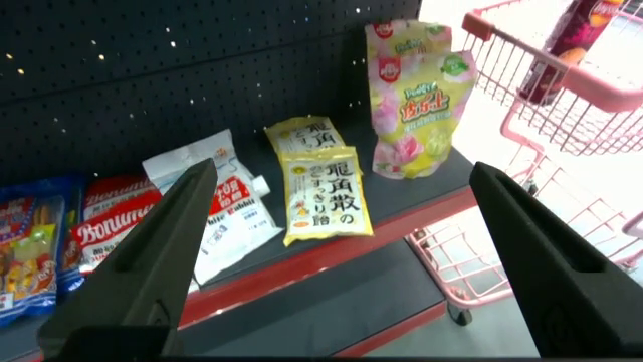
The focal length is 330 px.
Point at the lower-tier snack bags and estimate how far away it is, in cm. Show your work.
Location: (324, 196)
Edge pixels: (286, 199), (362, 189)
Span in pixels = √((362 - 286)² + (199 - 189)²) = 77 px
Real span ≈ 12.2 cm
Distance = focal length × real span / span in pixels = 330 × 12.2 / 77 = 52.3 cm
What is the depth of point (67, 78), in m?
0.47
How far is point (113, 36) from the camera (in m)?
0.46
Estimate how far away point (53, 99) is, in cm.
47.4
